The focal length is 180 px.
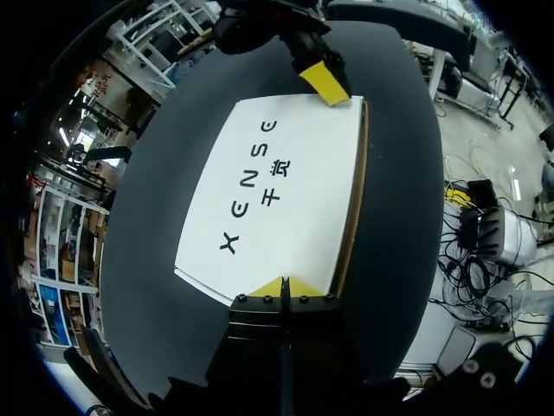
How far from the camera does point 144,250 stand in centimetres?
24.7

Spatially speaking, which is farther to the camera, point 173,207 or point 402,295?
point 173,207

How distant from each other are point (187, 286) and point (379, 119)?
305 millimetres

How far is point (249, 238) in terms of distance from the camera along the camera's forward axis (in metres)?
0.131

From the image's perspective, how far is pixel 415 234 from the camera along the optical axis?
0.129 m

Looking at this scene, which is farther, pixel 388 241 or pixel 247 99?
pixel 247 99

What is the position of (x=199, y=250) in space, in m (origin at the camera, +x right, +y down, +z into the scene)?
(-0.074, 0.032, 0.145)

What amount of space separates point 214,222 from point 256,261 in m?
0.053

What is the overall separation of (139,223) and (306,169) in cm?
33.5

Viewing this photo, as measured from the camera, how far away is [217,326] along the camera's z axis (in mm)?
167

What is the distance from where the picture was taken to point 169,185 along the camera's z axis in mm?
259

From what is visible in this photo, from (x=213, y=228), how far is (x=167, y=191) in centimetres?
18.3

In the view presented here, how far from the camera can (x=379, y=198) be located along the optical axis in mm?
148

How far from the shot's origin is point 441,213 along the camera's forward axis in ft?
0.403

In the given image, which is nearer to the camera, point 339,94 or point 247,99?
point 339,94

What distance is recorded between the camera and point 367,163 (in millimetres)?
160

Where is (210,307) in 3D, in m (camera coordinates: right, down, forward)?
(-0.084, 0.105, 0.176)

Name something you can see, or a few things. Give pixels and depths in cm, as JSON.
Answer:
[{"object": "box", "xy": [277, 183], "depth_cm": 13.4}]
